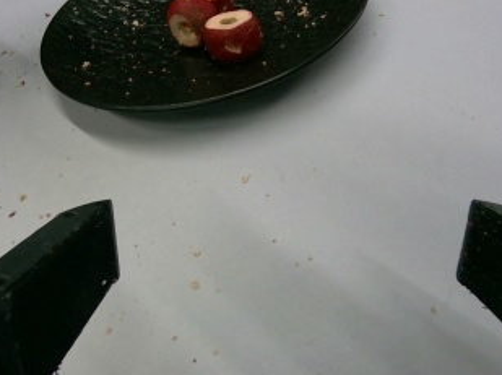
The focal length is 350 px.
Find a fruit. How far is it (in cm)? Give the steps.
Pixel: (233, 31)
Edge pixels: (204, 44), (260, 30)
Apparent size = √((260 - 204)² + (44 - 30)²) = 58 px
Actual size ≈ 3.0 cm
Depth = focal length × actual size / apparent size = 350 × 3.0 / 58 = 18.1 cm
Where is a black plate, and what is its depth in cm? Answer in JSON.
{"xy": [117, 64], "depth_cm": 21.2}
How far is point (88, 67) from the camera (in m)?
0.208
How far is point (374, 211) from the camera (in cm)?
14.1
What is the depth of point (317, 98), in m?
0.185
